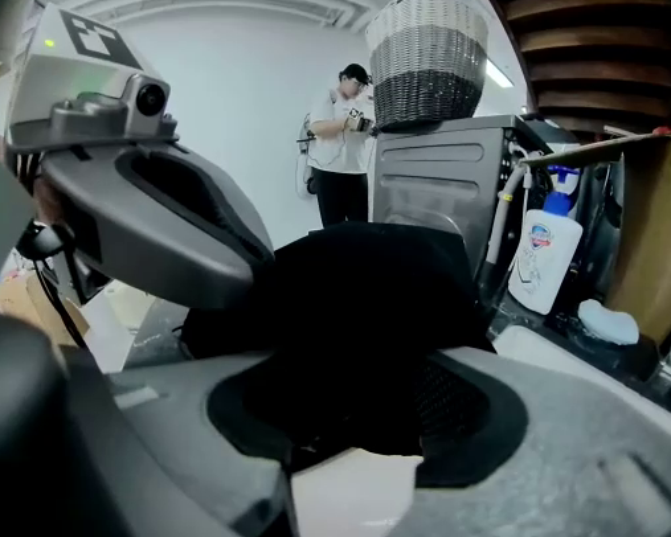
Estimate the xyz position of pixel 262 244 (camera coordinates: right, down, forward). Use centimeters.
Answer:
(-3.2, -1.0, 8.5)

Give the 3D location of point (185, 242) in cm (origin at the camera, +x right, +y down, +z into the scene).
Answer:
(-5.0, -0.7, 6.0)

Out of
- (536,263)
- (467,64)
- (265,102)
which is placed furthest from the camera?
(265,102)

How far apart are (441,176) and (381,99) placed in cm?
32.1

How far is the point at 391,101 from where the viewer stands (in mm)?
460

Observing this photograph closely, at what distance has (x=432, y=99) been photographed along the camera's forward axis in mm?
383

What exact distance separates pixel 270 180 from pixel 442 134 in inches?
64.02

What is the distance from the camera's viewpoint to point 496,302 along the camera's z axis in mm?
205

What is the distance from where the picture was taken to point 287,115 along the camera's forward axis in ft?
4.897

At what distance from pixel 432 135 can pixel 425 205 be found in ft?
0.692

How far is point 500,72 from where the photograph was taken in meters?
1.270

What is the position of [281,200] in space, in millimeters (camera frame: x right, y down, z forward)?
(-524, -631, 1820)

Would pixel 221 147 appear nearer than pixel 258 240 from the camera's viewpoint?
No

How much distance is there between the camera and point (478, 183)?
0.369 m

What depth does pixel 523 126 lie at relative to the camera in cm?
26.1

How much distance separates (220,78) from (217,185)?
2061 millimetres

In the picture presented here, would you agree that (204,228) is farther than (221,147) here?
No

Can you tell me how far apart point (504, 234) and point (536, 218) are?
0.266 meters

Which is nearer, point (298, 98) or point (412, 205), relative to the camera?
point (412, 205)

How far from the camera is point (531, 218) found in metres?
0.167

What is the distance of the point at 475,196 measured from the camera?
386 mm

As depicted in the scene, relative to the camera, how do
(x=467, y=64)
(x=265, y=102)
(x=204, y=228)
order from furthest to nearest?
(x=265, y=102) → (x=467, y=64) → (x=204, y=228)

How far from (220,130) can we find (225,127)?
5.0 centimetres
